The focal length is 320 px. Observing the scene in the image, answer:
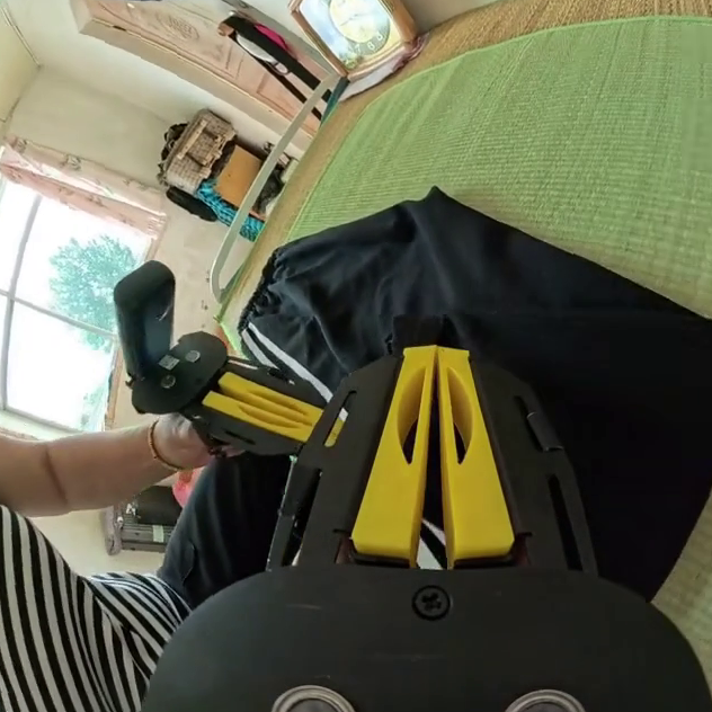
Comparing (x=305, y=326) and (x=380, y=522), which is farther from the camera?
(x=305, y=326)

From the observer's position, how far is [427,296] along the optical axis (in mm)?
326

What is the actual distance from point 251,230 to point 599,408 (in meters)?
3.233

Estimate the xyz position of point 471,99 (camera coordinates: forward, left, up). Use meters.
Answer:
(0.394, -0.161, 0.422)

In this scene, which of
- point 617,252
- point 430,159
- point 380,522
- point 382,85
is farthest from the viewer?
point 382,85

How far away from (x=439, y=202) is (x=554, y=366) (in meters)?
0.247

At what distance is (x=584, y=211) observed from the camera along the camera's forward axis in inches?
8.58

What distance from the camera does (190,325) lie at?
334.4 centimetres

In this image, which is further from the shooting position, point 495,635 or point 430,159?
point 430,159

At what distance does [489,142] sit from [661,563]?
47.5 cm

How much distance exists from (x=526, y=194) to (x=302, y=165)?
92.5cm

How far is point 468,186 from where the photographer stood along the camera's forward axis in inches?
13.66

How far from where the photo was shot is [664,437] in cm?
12.2

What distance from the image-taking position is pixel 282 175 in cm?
239.8

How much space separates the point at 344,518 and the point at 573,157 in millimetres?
368

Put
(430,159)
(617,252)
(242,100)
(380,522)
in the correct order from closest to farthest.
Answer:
(380,522)
(617,252)
(430,159)
(242,100)

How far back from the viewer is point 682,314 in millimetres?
126

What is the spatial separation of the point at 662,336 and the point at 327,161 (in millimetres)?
890

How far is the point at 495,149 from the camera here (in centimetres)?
32.6

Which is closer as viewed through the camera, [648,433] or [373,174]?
[648,433]

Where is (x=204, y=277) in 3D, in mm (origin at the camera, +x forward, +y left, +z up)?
(3236, 1653, 816)

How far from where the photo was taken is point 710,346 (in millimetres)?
108

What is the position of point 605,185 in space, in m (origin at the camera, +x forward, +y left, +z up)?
(0.203, -0.217, 0.162)
